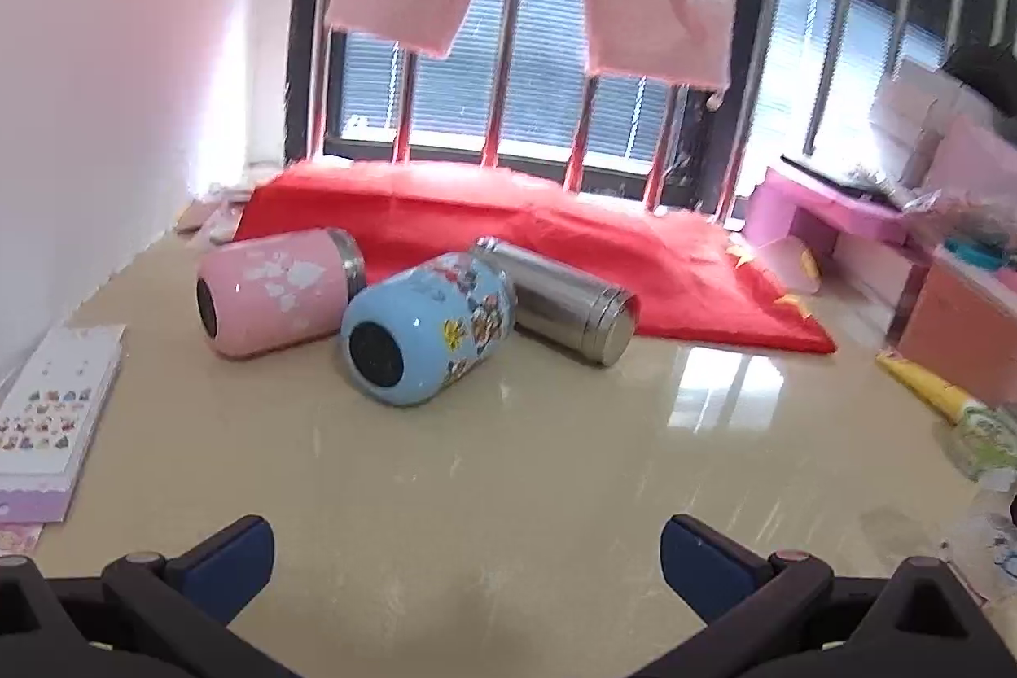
For the longest reach from an image edge to the red cloth at (x=699, y=284), should the arm enter from the right or left edge?
Answer: left
In standard image coordinates, is the x value of the red cloth at (x=699, y=284) less than half the image width?
Answer: no
